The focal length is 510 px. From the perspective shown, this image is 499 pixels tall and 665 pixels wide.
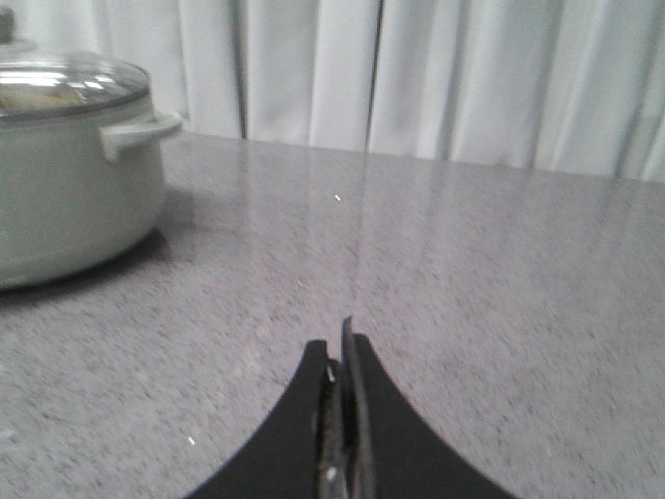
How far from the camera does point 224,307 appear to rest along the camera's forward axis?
390 mm

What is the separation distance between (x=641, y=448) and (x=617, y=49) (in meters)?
0.549

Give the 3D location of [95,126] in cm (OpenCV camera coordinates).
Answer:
(-16.7, -7.9, 36.8)

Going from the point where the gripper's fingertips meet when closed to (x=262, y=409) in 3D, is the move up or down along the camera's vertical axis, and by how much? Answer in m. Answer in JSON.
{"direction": "down", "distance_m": 0.068}

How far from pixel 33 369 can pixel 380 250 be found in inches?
11.66

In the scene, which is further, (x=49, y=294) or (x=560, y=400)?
(x=49, y=294)

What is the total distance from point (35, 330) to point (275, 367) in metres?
0.169

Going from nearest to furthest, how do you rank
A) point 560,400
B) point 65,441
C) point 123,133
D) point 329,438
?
1. point 329,438
2. point 65,441
3. point 560,400
4. point 123,133

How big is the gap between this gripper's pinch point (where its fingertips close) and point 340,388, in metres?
0.022

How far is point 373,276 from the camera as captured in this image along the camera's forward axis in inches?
17.46

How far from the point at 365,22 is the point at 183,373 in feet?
1.815

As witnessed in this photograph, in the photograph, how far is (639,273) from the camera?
472 millimetres

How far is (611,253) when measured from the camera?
1.664 ft

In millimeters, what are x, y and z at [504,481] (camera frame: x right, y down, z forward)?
(89, 124, 262)

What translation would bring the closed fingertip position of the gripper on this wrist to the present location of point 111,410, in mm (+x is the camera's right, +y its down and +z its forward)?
(-126, 66, 176)

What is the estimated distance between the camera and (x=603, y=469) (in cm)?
27.2

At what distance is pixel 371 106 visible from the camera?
761 millimetres

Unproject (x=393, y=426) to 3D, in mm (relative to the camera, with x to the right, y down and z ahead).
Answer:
(10, 29, 77)

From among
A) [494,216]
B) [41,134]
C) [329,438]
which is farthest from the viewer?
[494,216]

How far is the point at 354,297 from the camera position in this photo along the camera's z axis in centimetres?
41.1

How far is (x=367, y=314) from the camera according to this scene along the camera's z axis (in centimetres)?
39.0

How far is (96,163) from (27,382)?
0.509 ft

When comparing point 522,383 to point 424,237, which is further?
point 424,237

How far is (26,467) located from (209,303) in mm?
162

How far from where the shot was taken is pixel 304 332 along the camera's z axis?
366 mm

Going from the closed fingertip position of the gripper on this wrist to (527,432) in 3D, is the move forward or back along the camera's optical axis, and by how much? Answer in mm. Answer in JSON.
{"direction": "forward", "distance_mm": 176}

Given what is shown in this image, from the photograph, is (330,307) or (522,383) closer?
(522,383)
